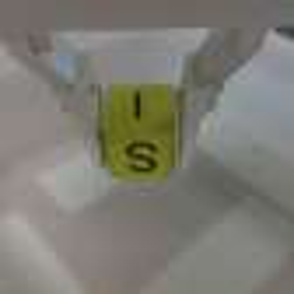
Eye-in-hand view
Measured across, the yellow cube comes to thirty millimetres.
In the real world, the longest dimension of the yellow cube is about forty-five millimetres.
